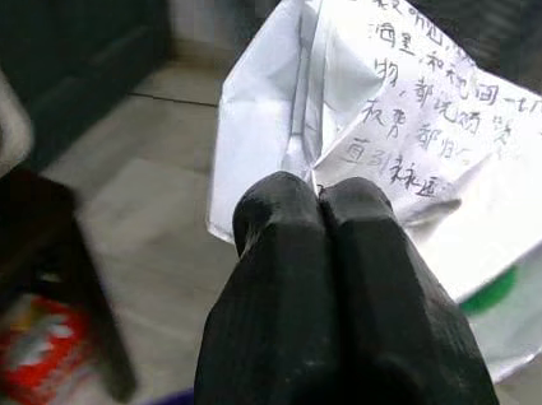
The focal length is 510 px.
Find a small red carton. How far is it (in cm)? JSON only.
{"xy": [38, 359], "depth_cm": 77.1}
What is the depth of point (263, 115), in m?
0.122
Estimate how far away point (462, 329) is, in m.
0.063
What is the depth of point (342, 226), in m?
0.075
